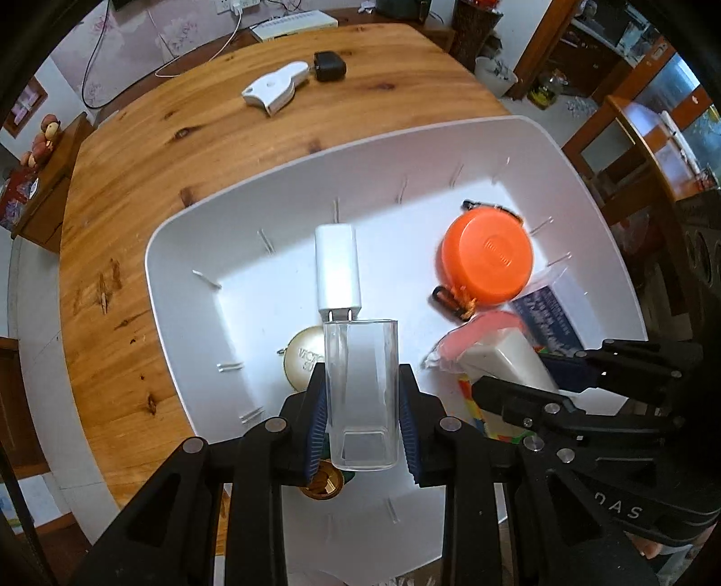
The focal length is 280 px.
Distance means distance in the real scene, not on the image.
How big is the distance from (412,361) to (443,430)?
0.416ft

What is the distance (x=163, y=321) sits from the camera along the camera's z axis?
0.380 feet

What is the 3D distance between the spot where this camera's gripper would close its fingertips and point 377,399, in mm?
23

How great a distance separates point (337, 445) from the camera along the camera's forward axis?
0.11m

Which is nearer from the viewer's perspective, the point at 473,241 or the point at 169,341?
the point at 169,341

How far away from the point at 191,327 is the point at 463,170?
244mm

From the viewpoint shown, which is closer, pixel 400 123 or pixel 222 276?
pixel 222 276

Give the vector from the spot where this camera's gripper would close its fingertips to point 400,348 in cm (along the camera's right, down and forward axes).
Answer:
(2.9, -0.1, 7.1)

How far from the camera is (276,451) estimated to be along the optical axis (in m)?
0.07

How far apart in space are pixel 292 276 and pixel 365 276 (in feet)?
0.18

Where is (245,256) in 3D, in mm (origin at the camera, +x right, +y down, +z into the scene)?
(-87, -34, 193)

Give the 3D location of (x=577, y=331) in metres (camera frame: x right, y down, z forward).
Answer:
(0.158, 0.022, 0.157)

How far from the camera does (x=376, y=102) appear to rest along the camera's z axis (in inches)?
9.96

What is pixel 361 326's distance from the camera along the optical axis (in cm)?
11.0

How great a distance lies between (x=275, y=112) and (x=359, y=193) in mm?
165

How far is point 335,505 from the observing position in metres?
0.17

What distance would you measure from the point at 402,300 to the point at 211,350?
0.14 meters

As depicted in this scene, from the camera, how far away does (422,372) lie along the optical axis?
0.20 m

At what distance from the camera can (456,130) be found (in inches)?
6.08

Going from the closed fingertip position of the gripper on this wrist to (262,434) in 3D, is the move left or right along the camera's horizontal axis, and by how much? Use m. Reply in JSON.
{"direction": "left", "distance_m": 0.030}

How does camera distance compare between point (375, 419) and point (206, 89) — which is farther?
point (206, 89)

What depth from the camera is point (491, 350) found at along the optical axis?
0.375ft

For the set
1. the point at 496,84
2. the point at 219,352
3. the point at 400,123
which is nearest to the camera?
the point at 219,352

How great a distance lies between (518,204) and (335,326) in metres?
0.23

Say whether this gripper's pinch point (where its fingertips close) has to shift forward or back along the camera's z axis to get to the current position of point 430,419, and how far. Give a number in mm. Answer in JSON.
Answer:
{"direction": "back", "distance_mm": 47}

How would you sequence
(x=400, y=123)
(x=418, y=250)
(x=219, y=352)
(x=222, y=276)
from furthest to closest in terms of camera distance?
(x=400, y=123) → (x=418, y=250) → (x=222, y=276) → (x=219, y=352)

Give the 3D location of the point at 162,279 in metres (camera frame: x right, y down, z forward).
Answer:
(-0.112, -0.013, 0.126)
